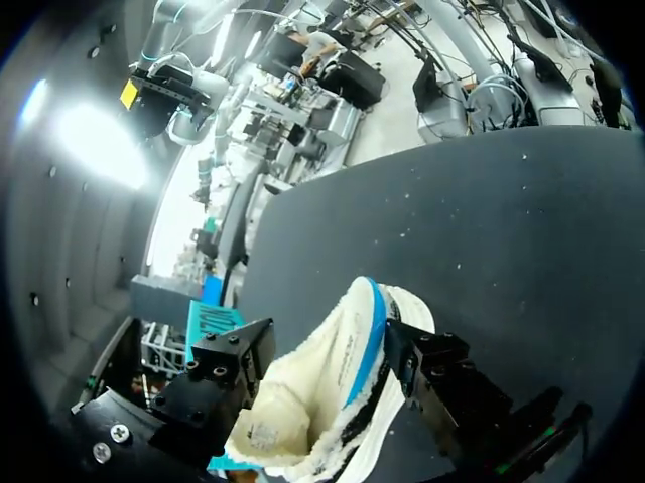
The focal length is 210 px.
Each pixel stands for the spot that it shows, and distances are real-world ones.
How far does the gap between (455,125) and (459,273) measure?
84.8 centimetres

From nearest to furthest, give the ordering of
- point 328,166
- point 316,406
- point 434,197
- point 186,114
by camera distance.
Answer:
point 316,406 → point 434,197 → point 186,114 → point 328,166

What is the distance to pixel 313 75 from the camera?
161.4 centimetres

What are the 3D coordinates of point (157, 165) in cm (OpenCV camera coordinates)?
(-400.1, -191.4, 349.7)

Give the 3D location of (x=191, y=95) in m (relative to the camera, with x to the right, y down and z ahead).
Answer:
(-0.187, -0.209, 0.189)

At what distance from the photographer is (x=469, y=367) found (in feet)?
0.18

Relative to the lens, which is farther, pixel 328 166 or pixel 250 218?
pixel 328 166

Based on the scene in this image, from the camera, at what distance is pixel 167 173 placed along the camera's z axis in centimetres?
395.9

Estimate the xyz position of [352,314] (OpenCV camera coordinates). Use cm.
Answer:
(1.6, 4.7, 14.4)

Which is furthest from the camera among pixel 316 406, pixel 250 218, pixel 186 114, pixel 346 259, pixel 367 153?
pixel 367 153

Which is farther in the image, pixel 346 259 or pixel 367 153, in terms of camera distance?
pixel 367 153

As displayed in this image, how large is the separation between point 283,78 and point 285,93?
0.679ft

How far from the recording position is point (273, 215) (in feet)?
1.85

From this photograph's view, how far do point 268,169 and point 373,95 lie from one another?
131.3 cm

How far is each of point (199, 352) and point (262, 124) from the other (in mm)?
3735

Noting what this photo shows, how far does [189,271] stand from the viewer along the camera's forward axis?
461.5 cm

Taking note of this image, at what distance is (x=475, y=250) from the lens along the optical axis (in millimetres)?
132

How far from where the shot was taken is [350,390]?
0.348 feet

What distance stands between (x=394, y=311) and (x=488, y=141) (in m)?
0.17

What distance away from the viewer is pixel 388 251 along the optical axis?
0.20 metres

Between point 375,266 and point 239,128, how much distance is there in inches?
151.39

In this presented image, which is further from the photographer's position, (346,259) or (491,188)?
(346,259)

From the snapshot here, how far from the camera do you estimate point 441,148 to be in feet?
0.58
